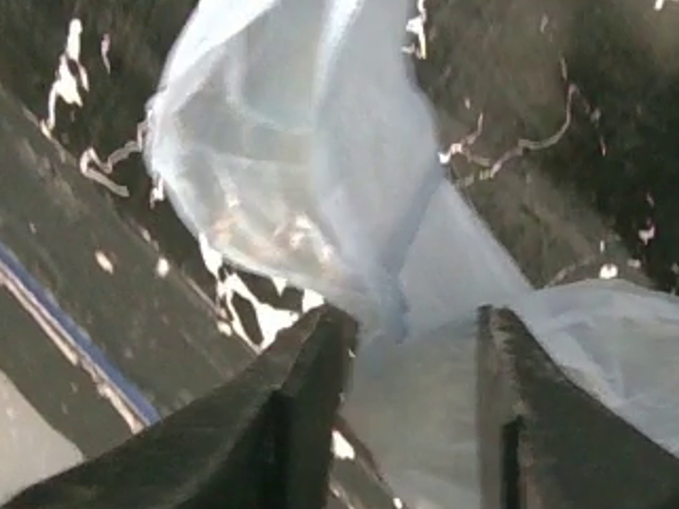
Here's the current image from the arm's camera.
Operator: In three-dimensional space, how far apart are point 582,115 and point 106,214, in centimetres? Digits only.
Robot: 16.5
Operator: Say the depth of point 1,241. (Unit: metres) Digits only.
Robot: 0.335
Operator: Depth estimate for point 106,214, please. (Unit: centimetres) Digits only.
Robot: 29.0
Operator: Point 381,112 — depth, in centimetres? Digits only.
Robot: 18.3
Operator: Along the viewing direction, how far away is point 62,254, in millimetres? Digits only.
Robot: 315
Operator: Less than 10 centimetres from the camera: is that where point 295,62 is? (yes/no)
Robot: No
